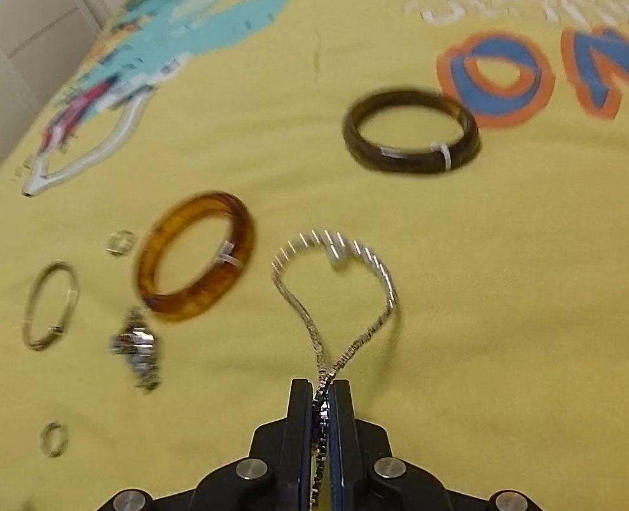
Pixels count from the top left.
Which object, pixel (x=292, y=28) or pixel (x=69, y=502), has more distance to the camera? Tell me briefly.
The more distant is pixel (x=292, y=28).
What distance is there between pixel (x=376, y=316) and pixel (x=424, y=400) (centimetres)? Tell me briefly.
Estimated: 3.8 cm.
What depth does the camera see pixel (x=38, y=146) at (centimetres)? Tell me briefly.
Roughly 54.2 cm from the viewpoint.
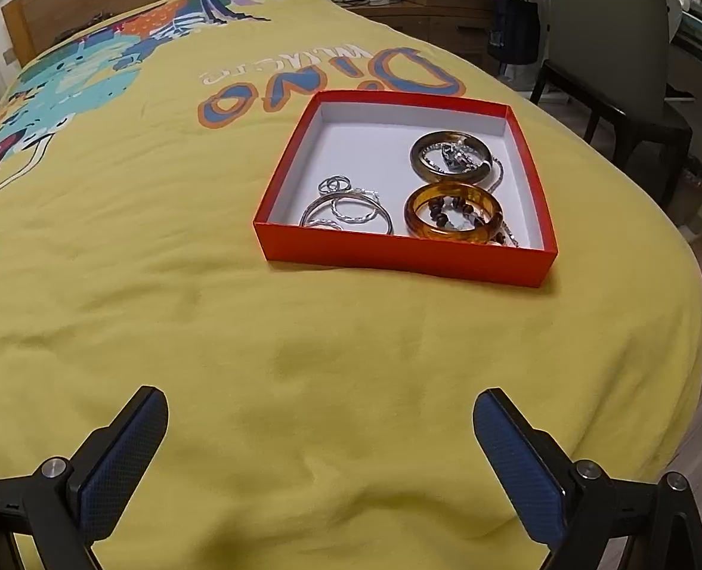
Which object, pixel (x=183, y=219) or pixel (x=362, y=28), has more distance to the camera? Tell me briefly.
The more distant is pixel (x=362, y=28).
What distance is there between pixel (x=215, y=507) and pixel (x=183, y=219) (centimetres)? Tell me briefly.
Estimated: 23.0 cm.
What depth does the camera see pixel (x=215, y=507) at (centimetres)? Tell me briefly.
Roughly 14.6 cm from the viewpoint.
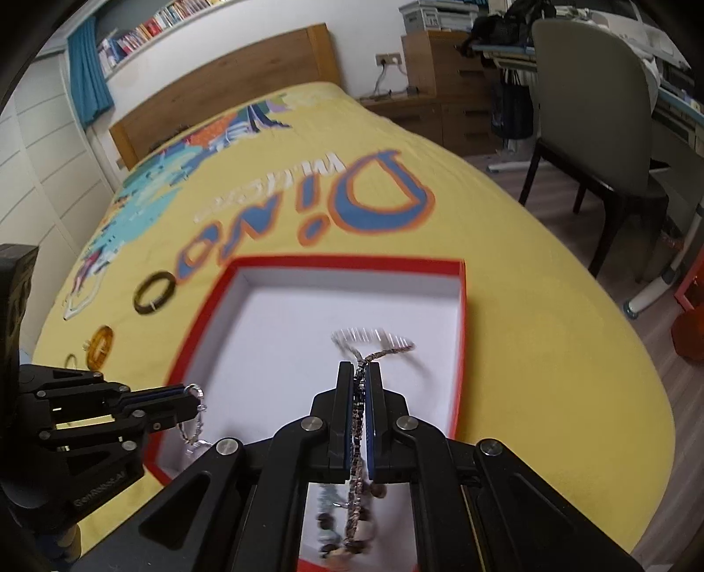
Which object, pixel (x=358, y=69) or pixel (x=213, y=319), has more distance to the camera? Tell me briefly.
The more distant is pixel (x=358, y=69).
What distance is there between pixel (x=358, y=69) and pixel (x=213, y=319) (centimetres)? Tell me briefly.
Estimated: 180.7 cm.
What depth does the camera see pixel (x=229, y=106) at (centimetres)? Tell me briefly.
Roughly 119.7 cm from the viewpoint.
